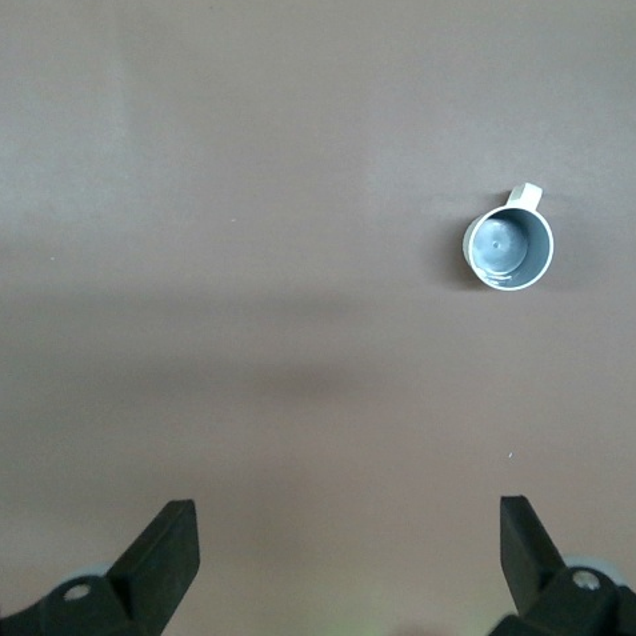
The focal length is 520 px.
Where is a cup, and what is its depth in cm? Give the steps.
Pixel: (510, 239)
Endpoints: (476, 273), (544, 219)
Apparent span = √((544 − 476)² + (273 − 219)²) = 87 px
Real span ≈ 9.5 cm
Distance = focal length × real span / apparent span = 520 × 9.5 / 87 = 56.8 cm
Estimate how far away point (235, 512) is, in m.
0.679
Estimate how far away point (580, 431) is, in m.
0.631
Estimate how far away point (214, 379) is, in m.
0.647
